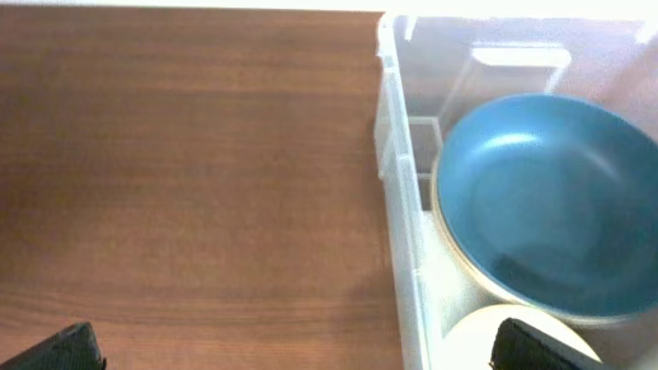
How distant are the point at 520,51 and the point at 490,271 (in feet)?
0.66

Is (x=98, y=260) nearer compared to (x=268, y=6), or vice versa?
(x=98, y=260)

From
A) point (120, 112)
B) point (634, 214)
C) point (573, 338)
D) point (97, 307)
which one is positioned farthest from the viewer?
point (120, 112)

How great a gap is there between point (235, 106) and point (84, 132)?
0.17m

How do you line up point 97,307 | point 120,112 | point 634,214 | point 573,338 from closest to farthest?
point 573,338 < point 97,307 < point 634,214 < point 120,112

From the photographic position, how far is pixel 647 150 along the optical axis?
14.75 inches

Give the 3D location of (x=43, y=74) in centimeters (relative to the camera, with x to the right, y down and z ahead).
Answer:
(-34.2, -13.3, 47.2)

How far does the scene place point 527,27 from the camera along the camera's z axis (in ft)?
1.20

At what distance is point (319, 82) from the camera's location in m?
0.49

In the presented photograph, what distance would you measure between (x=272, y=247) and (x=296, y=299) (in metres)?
0.06

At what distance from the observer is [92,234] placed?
38.0 cm

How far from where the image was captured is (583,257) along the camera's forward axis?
0.38 metres

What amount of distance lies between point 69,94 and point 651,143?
0.59 metres

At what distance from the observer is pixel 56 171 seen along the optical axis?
0.41m

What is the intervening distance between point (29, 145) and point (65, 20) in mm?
198

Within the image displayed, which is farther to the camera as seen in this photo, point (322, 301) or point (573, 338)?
point (322, 301)

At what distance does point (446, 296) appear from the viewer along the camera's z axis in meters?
0.38

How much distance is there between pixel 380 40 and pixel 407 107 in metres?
0.13

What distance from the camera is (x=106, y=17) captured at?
0.53 m

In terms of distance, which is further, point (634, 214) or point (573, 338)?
point (634, 214)

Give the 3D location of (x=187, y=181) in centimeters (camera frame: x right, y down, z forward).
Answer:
(-14.6, -0.4, 41.6)

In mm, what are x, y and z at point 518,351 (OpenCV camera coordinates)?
(39, 35, 87)

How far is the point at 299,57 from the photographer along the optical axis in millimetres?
513
